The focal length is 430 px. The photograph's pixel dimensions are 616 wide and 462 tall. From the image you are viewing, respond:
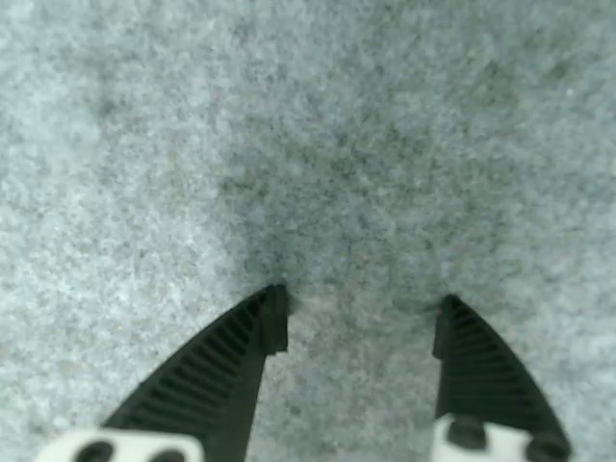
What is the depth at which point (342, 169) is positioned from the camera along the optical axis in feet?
0.320

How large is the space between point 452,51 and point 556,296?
68mm

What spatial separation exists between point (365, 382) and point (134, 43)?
0.102 meters

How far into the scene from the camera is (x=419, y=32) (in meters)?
0.086

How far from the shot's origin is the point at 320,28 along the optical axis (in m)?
0.086

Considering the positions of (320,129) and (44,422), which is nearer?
(320,129)

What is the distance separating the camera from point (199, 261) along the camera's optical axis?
0.350 ft

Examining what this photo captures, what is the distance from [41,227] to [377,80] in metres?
0.083

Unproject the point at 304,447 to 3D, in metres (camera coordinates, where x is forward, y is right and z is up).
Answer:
(0.134, 0.000, -0.065)

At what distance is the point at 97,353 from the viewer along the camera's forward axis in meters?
0.118

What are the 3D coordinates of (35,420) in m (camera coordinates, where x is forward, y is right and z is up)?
(0.128, -0.079, -0.055)

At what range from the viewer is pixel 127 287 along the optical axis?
110mm

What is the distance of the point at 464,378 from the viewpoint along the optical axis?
88mm

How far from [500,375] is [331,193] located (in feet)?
0.167

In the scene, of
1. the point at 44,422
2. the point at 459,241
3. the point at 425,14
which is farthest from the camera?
the point at 44,422

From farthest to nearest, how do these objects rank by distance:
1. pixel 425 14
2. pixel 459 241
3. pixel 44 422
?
pixel 44 422
pixel 459 241
pixel 425 14

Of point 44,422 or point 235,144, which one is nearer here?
point 235,144

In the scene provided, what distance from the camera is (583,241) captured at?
106mm

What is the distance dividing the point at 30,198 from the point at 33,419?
0.070 m

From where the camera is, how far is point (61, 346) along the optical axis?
0.117m

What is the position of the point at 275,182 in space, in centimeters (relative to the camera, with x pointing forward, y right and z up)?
(9.9, -0.7, 1.2)

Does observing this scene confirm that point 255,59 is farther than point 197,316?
No

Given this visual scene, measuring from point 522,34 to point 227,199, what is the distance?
70 millimetres
